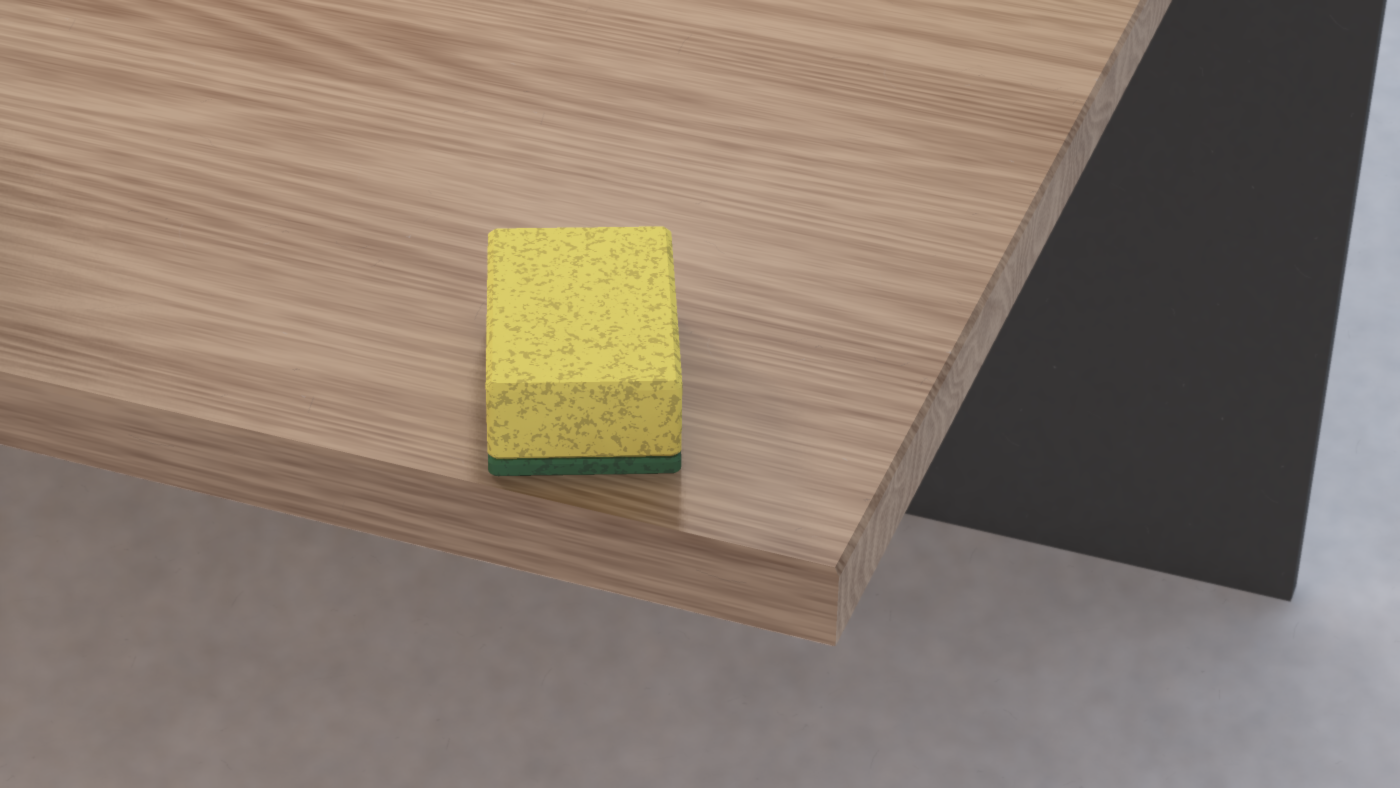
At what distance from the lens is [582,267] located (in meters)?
1.02

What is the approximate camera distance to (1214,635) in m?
2.26

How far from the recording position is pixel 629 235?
1036 mm

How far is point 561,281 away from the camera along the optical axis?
1.01 metres

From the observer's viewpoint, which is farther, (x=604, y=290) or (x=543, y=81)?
(x=543, y=81)

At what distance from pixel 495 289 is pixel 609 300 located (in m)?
0.04

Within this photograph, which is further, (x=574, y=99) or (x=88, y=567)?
(x=88, y=567)

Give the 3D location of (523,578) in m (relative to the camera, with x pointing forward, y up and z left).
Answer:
(2.302, -0.132, 0.126)

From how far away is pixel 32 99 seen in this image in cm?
116.9

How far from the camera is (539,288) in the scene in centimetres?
101.0

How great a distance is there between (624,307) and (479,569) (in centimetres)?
132.4

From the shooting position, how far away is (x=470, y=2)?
123.4 centimetres

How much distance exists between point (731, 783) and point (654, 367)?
1.18m

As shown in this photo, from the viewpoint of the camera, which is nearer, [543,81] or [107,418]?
[107,418]

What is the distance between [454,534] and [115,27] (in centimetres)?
31.9

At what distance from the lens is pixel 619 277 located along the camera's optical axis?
101.5cm

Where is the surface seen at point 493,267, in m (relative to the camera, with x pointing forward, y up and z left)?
(1.019, 0.040, 0.065)
